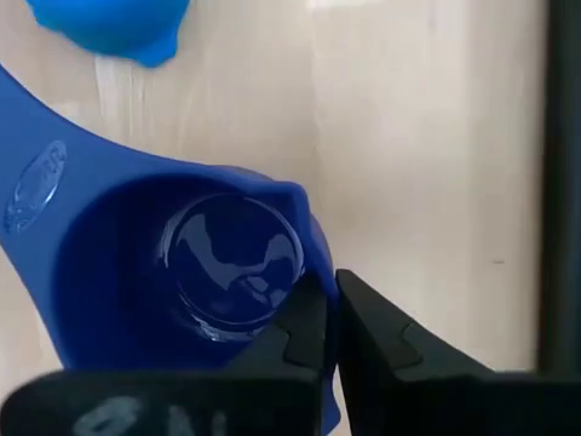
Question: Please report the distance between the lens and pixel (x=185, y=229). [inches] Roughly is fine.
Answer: 5in

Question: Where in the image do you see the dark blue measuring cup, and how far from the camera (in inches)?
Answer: (x=165, y=259), 5in

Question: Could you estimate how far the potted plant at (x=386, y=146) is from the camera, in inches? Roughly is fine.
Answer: Can't see any potted plant

